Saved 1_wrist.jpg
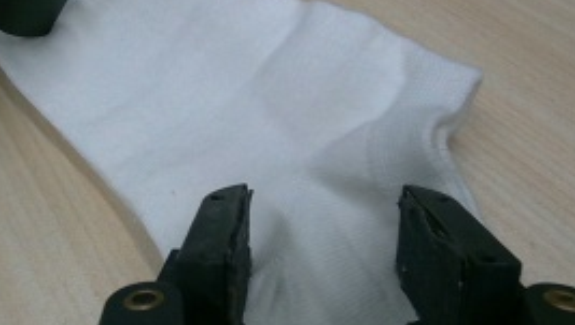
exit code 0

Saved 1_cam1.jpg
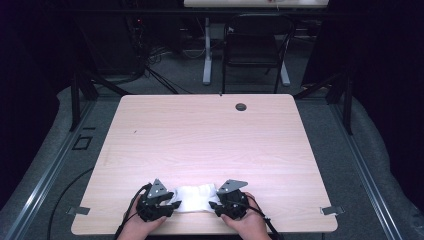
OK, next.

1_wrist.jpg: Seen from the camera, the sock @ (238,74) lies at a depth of 130 mm.
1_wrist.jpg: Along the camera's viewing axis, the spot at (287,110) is 117 mm out.
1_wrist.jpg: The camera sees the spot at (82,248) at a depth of 124 mm.
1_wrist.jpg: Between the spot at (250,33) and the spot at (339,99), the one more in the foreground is the spot at (339,99).
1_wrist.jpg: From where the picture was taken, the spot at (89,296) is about 117 mm away.
